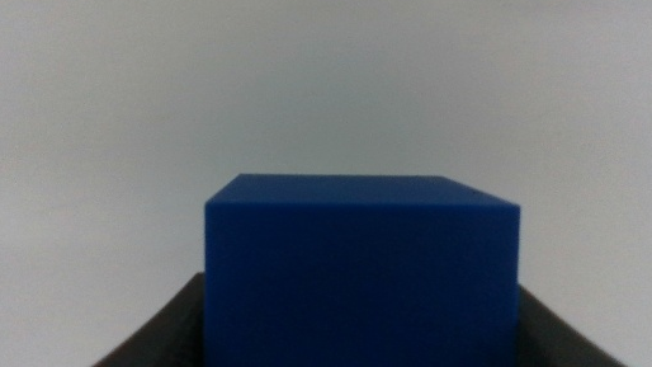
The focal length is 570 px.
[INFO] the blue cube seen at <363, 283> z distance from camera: 11.5 cm
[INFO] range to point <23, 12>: 28.3 cm
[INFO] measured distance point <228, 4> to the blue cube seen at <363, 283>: 21.2 cm
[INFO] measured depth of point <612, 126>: 29.4 cm
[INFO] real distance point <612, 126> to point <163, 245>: 23.5 cm
